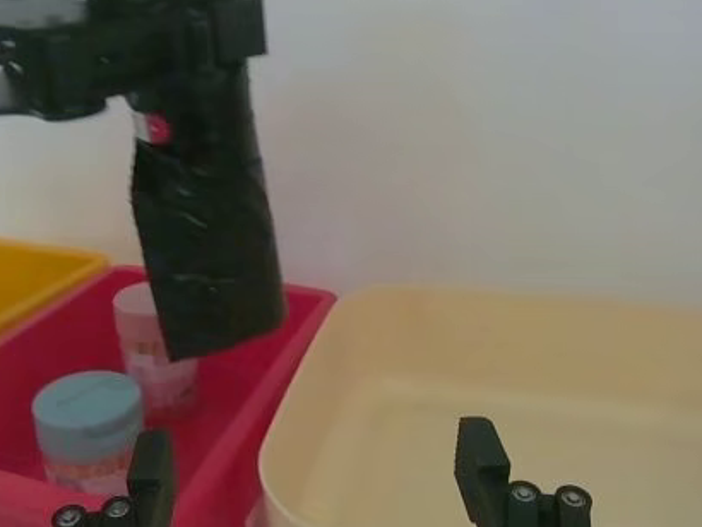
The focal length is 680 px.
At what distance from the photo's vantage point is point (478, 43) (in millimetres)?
439

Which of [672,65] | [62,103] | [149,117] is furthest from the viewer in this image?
[672,65]

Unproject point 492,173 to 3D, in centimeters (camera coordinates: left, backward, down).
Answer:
(-9.4, -46.6, -6.0)

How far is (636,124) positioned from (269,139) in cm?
24.1

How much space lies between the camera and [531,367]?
1.491ft

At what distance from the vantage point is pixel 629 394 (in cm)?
44.5

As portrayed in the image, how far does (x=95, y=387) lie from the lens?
306 mm

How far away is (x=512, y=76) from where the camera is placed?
44.1cm

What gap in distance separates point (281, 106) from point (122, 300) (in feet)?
0.59

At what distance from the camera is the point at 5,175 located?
1.811ft

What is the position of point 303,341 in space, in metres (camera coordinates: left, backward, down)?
(0.028, -0.394, 0.046)

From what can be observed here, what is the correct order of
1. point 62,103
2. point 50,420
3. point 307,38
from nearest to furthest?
point 62,103, point 50,420, point 307,38

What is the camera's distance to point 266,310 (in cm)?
25.3

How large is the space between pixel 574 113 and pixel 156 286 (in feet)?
1.01

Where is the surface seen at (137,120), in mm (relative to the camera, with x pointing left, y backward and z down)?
(70, -219, -47)

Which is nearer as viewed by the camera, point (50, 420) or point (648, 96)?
point (50, 420)

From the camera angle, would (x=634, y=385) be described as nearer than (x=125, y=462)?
No

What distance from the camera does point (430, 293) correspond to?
45.8cm

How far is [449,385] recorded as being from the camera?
46.6 centimetres

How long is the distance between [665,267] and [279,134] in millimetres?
276

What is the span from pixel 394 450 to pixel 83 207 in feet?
1.07

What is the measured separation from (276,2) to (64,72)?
0.31 m
